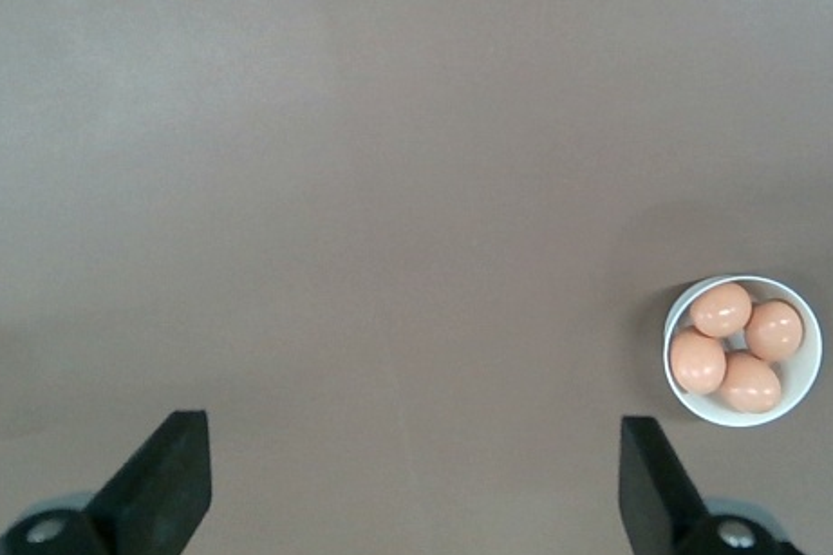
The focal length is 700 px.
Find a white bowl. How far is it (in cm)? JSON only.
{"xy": [797, 371], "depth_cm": 53.4}
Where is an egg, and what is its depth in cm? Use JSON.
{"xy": [698, 355], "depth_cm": 51.8}
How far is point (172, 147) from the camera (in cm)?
56.1
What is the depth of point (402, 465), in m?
0.587
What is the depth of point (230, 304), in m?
0.576
